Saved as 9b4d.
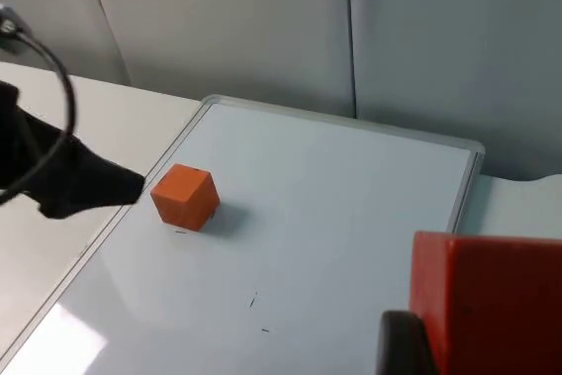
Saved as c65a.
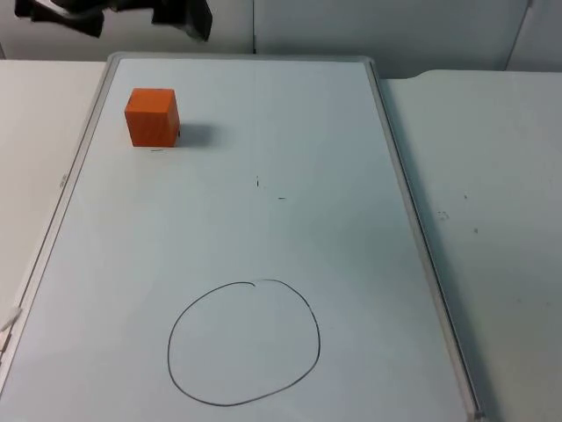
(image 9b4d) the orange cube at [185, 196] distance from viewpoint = 66.0 centimetres
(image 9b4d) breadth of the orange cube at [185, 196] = 7.0 centimetres
